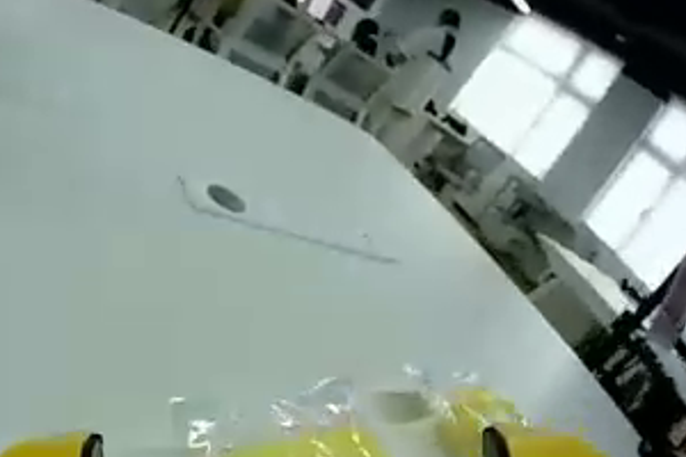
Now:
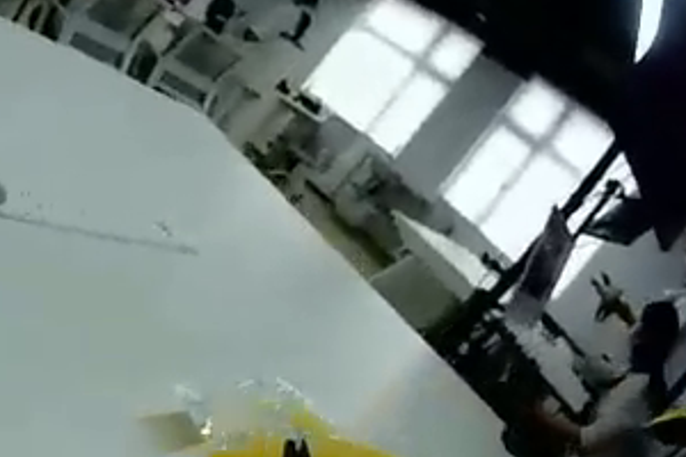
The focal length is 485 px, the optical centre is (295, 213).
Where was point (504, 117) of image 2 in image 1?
[644, 140]
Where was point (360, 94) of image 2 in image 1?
[505, 116]
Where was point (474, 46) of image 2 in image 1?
[614, 67]
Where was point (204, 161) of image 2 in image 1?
[384, 181]
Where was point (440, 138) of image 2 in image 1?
[583, 161]
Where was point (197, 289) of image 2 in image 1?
[401, 294]
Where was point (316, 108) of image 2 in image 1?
[463, 129]
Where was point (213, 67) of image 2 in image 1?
[364, 87]
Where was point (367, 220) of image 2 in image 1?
[510, 244]
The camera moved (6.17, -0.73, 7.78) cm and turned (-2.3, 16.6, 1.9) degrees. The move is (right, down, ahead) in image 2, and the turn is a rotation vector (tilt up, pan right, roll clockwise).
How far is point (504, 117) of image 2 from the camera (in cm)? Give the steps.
Match in image 1: (644, 140)
Lens distortion: too large to triangulate
Estimated depth: about 483.8 cm
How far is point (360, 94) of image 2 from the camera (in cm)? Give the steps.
Match in image 1: (505, 116)
Lens distortion: too large to triangulate
Estimated depth: about 566.0 cm
